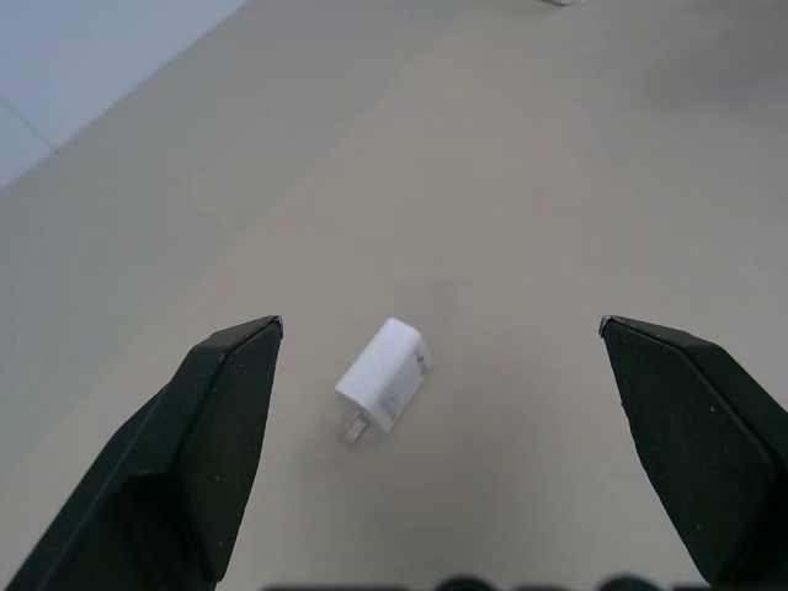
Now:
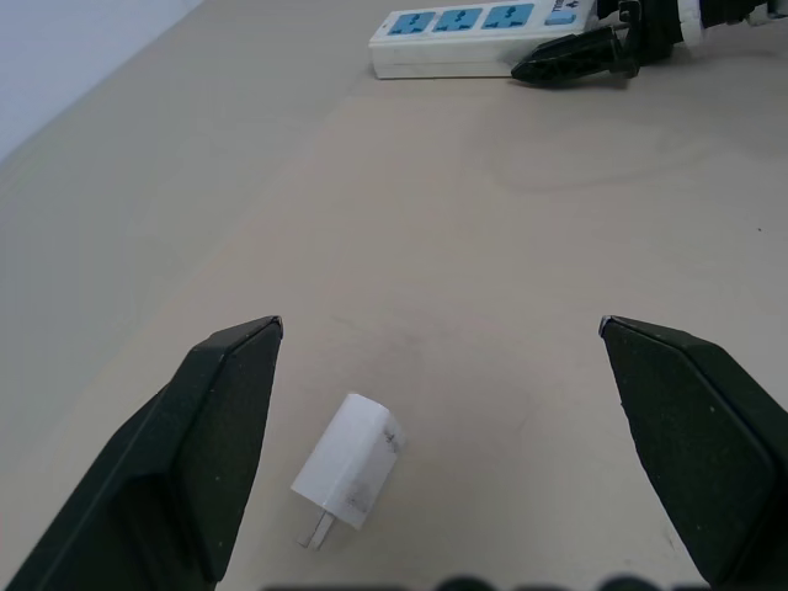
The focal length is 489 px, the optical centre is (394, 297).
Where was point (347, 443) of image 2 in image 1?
[383, 357]
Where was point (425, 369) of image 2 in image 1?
[457, 306]
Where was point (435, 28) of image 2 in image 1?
out of view
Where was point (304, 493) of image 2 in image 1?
[346, 392]
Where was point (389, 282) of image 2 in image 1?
[432, 227]
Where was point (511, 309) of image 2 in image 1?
[542, 258]
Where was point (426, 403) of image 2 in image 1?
[456, 334]
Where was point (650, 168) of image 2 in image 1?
[696, 135]
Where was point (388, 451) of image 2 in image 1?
[417, 370]
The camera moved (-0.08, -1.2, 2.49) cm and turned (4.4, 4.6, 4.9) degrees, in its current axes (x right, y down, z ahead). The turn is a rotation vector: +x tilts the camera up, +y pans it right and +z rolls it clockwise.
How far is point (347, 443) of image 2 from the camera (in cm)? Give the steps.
In image 1: (383, 357)
Lens distortion: small
Without the rotation = (383, 357) rotated by (-4.4, -4.6, -4.9) degrees = (350, 398)
Disparity in y = 398 - 443 = -45 px
Pixels from centre = 398 - 297 = 101 px
Depth = (focal length * move down - pixels from centre * move ahead) / disparity = (489 * (-1.2) - 101 * 2.49) / (-45) = (-586.8 - 251.49) / (-45) = -838.29 / (-45) = 18.6 cm
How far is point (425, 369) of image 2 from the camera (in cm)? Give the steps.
In image 1: (457, 306)
Lens distortion: small
Without the rotation = (457, 306) rotated by (-4.4, -4.6, -4.9) degrees = (420, 340)
Disparity in y = 340 - 369 = -29 px
Pixels from centre = 340 - 297 = 43 px
Depth = (focal length * move down - pixels from centre * move ahead) / disparity = (489 * (-1.2) - 43 * 2.49) / (-29) = (-586.8 - 107.07) / (-29) = -693.87 / (-29) = 23.9 cm
